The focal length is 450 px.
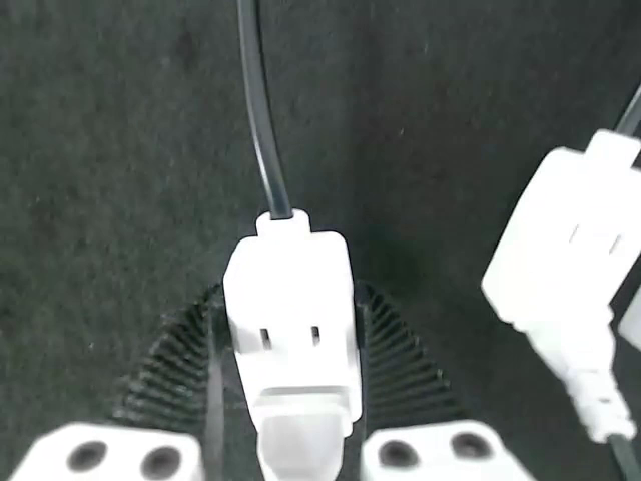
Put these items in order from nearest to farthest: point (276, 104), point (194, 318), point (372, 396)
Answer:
point (372, 396) < point (194, 318) < point (276, 104)

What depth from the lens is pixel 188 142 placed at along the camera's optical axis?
13.4 centimetres

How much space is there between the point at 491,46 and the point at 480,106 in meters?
0.016

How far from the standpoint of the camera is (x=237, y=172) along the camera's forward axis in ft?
0.449

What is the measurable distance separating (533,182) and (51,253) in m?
0.147

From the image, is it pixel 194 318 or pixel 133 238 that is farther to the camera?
pixel 133 238

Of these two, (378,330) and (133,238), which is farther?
(133,238)

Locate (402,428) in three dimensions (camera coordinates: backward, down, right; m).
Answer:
(-0.080, 0.034, 0.015)

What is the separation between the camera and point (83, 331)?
154mm

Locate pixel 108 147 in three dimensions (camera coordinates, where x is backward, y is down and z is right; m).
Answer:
(-0.135, -0.025, -0.061)

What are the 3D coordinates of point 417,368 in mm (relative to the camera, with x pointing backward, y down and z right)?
(-96, 28, 21)

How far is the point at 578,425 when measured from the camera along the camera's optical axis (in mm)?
165

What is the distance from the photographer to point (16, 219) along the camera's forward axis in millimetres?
142

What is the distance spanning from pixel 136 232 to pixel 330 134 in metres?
0.067

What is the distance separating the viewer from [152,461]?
0.242ft

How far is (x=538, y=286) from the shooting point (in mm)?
124

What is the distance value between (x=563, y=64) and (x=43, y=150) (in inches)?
6.00

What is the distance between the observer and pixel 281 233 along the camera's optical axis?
0.371 ft

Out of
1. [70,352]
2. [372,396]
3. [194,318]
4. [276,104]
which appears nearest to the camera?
[372,396]

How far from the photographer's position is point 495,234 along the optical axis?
5.71 inches

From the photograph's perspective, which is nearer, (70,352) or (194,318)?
(194,318)

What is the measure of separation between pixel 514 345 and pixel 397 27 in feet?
0.357

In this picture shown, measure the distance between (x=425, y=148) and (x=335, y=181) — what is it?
0.029m
